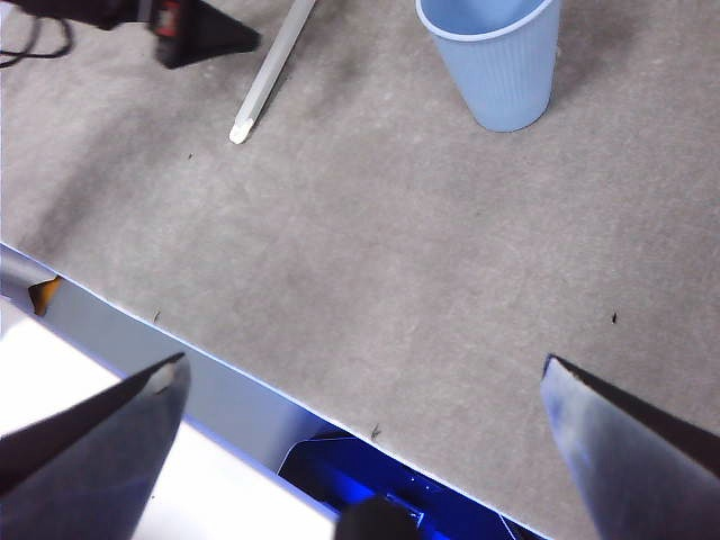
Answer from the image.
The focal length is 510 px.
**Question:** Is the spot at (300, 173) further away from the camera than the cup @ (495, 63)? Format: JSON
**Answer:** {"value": true}

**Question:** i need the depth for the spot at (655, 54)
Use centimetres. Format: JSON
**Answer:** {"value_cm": 35.1}

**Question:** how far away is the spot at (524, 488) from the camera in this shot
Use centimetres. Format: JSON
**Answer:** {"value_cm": 28.9}

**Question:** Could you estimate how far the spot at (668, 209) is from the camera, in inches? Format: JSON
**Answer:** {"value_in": 12.3}

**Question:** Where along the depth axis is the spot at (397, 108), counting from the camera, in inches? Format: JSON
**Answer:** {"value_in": 16.4}

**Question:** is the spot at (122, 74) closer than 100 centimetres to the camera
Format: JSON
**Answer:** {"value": true}

